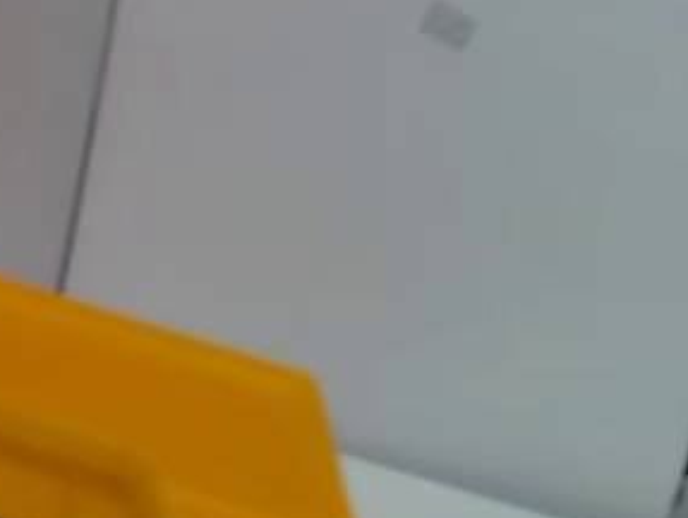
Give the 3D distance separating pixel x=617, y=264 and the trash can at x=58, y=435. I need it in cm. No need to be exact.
about 47 cm
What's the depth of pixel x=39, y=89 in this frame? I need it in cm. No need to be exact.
about 87 cm
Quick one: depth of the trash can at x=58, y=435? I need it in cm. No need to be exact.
about 45 cm
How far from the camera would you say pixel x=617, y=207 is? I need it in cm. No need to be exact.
about 85 cm
